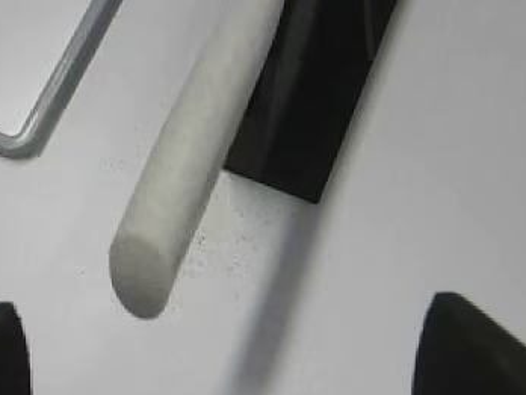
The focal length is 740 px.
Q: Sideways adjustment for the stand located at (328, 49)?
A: 54 mm right, roughly.
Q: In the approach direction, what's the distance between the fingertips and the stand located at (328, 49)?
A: Still 254 mm.
